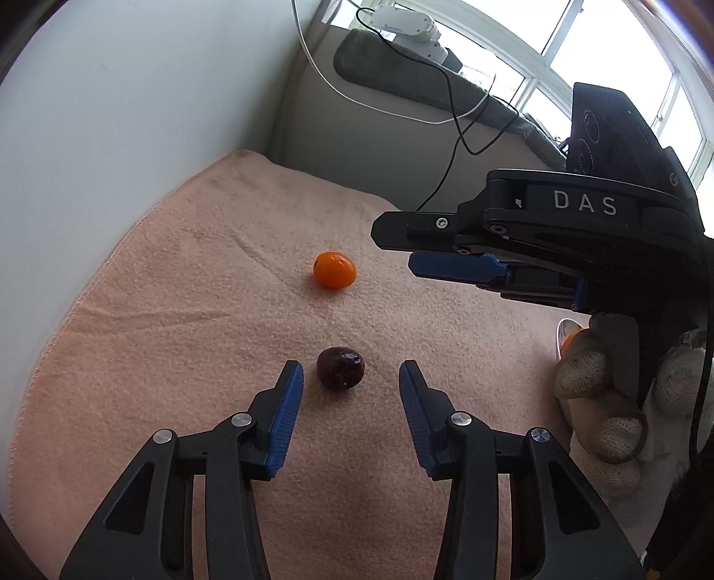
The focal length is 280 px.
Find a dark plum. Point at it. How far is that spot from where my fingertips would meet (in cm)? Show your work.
Where the fingertips would meet: pixel (351, 368), depth ≈ 13.1 cm
Dark plum: pixel (340, 367), depth ≈ 13.0 cm
Forward = object depth − fingertip depth = 13.0 − 13.1 = -0.1 cm
Right of the fingertips ≈ -0.5 cm
Down from the fingertips ≈ -0.1 cm
Straight-line distance = √(forward² + right² + down²) = √((-0.1)² + (-0.5)² + (-0.1)²) = 0.5 cm
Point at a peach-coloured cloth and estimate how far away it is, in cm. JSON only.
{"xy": [188, 312], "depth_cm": 12.9}
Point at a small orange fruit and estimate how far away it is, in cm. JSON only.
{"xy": [335, 275], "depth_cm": 17.5}
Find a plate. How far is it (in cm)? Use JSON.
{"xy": [563, 328], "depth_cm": 23.4}
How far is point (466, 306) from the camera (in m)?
0.228
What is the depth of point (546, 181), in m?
0.061
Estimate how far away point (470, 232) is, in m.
0.093
